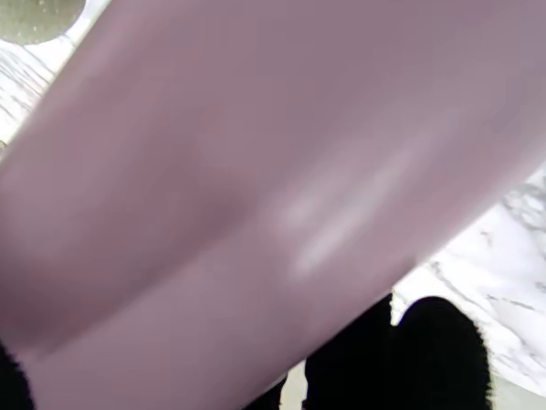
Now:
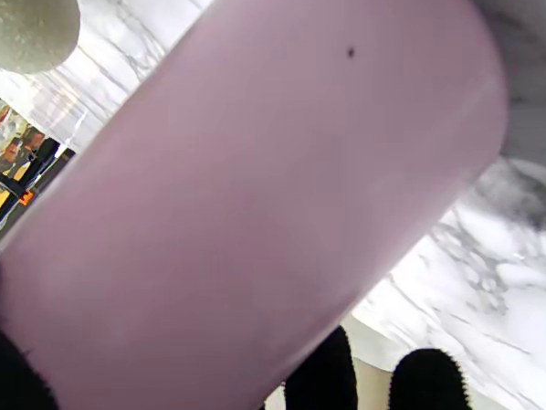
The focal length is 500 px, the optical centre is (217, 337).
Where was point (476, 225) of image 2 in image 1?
out of view
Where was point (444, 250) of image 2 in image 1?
[517, 219]
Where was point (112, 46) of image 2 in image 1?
hidden
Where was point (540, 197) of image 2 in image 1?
out of view
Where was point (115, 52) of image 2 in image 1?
hidden
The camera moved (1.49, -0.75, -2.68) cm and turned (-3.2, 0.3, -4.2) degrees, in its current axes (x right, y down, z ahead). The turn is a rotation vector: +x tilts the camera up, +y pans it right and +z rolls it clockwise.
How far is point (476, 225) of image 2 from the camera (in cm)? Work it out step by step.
In image 1: out of view, so can't triangulate
Depth ≈ 15.6 cm
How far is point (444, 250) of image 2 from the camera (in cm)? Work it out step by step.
In image 1: (517, 219)
Lens distortion: small
Corrected for the turn = (517, 219) rotated by (3.2, -0.3, 4.2) degrees = (526, 212)
Shift in x = 526 - 444 = 82 px
Pixels from centre = 526 - 217 = 309 px
Depth = (focal length * move right - pixels from centre * move ahead) / shift = (500 * 1.49 - 309 * (-2.68)) / 82 = (745 - (-828.12)) / 82 = 1573.12 / 82 = 19.2 cm
